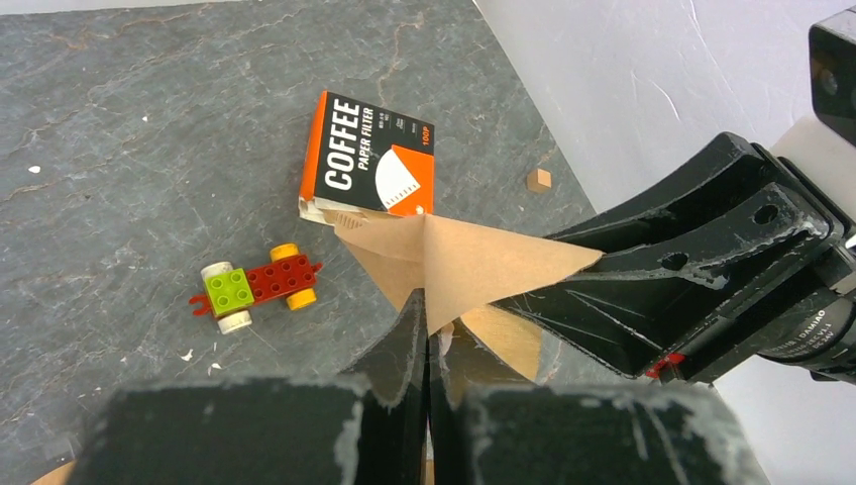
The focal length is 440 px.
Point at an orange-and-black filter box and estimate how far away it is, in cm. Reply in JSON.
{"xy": [369, 151], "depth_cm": 46.7}
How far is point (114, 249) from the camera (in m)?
0.38
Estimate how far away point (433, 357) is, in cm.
8.9
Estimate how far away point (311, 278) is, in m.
0.42
